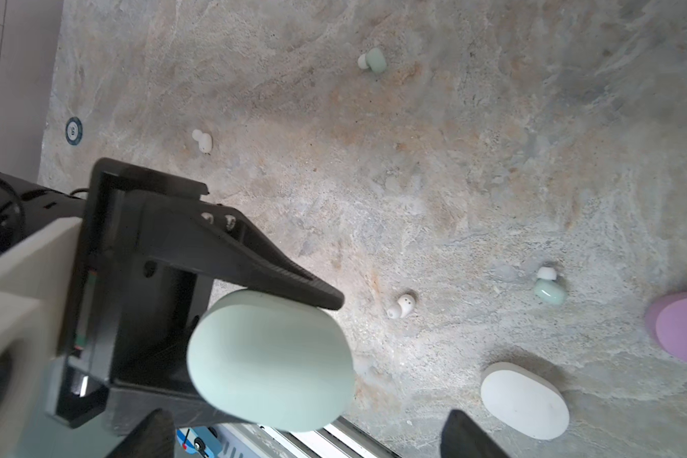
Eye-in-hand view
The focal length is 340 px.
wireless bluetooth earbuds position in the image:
(401, 306)
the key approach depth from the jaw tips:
not in the image
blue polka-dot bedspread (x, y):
not in frame
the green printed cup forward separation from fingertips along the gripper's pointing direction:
not in frame
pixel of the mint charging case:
(271, 360)
